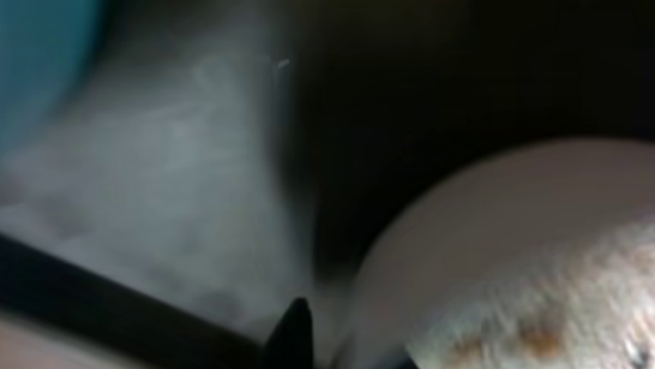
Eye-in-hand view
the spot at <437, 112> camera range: 0.085 meters
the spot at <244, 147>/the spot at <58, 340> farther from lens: The spot at <58, 340>
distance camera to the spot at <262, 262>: 0.102 meters
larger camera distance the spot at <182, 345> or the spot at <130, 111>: The spot at <182, 345>
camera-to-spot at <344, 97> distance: 0.083 meters
